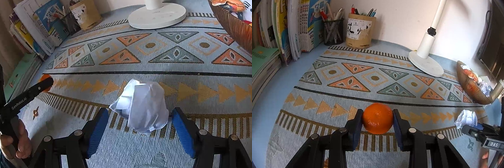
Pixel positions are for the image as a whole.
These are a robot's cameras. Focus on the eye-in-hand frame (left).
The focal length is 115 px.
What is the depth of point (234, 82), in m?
0.124
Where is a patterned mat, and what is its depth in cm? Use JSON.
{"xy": [175, 59], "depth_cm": 17.8}
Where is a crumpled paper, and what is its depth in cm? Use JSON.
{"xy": [142, 106], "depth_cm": 10.2}
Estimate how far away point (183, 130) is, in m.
0.084
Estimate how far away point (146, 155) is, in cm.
10.8
